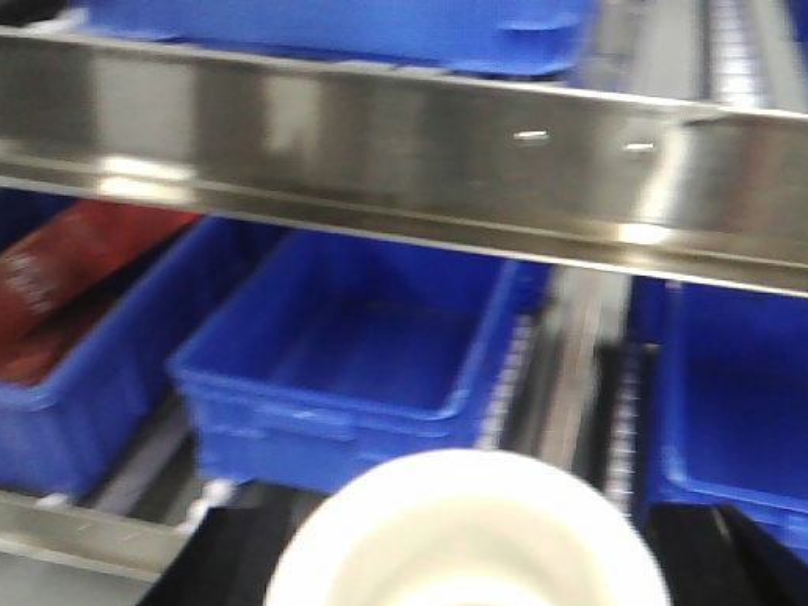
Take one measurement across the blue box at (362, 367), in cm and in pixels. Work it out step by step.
Actual span ≈ 35.8 cm
Opposite edges: (186, 343), (493, 385)
Apparent span = sqrt((493 - 186)^2 + (385 - 343)^2) = 310 px
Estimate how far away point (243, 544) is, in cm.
10.2
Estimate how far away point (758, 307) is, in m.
1.086
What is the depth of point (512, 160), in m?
0.433
